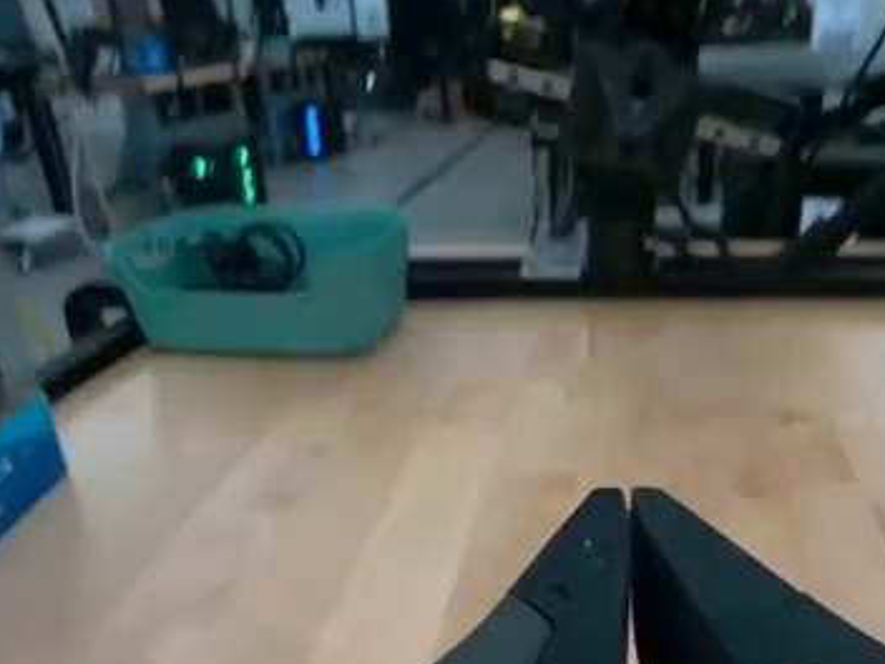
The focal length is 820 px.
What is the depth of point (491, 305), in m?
0.668
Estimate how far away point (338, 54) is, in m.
5.355
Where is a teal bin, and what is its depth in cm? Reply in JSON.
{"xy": [333, 315], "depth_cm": 57.0}
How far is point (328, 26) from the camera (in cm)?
524.1
